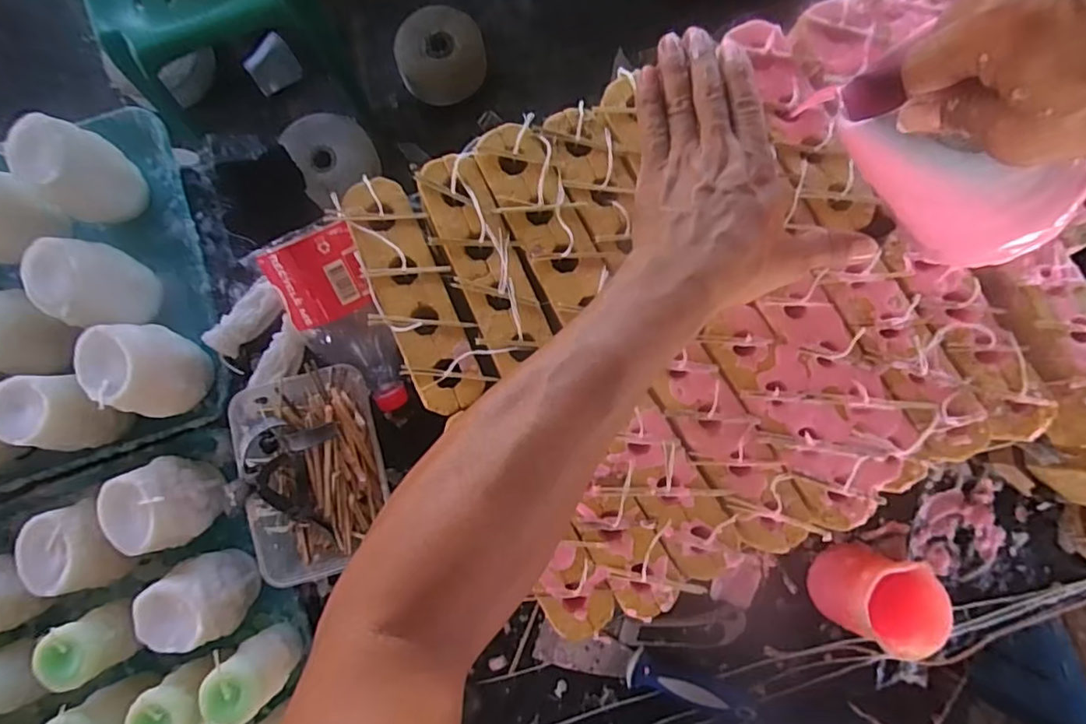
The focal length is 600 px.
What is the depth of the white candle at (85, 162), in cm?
58.9
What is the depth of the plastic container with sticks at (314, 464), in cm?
53.5
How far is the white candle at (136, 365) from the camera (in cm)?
57.3
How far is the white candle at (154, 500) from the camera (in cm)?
57.6
